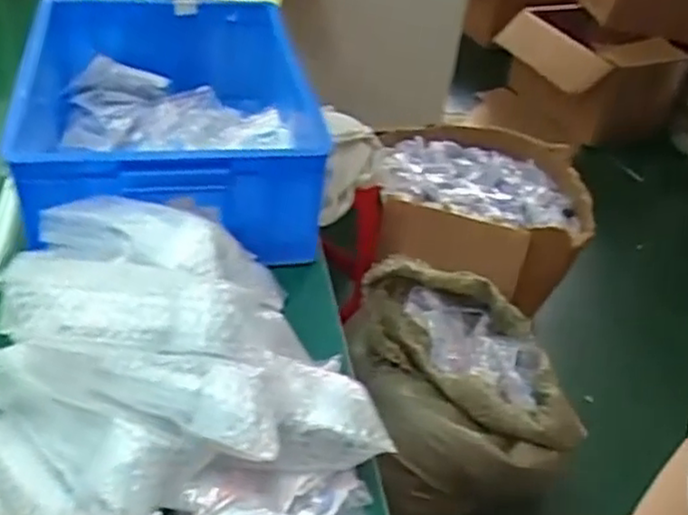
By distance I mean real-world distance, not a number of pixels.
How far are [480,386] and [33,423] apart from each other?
0.767 meters

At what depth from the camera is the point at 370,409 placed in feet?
1.973

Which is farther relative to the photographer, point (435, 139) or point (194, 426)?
point (435, 139)

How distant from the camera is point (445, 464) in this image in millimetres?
1169

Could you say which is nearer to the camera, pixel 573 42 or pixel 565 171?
pixel 565 171

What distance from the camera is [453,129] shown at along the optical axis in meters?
1.889

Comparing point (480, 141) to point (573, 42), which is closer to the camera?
point (480, 141)

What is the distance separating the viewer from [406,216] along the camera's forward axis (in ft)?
5.339

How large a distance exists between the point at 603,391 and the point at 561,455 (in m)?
0.523

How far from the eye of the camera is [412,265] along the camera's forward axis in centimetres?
131.6

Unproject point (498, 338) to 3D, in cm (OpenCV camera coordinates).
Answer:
(28.9, 15.3, 135.0)

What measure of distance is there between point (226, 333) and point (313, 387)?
0.091 metres

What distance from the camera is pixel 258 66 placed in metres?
1.138

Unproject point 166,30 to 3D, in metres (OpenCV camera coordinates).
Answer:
(-0.275, -0.351, 1.115)

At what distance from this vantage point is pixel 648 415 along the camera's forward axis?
1.652 m

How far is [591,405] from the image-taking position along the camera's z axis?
1.653 m

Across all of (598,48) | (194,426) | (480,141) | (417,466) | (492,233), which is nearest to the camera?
(194,426)

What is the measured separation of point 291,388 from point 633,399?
4.232ft

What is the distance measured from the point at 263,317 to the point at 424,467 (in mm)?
620

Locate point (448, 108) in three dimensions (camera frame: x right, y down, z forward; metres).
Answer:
(0.418, -0.596, 2.899)

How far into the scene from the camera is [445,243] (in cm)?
162.2

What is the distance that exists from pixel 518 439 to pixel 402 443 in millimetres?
185

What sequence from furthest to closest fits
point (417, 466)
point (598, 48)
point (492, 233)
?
1. point (598, 48)
2. point (492, 233)
3. point (417, 466)
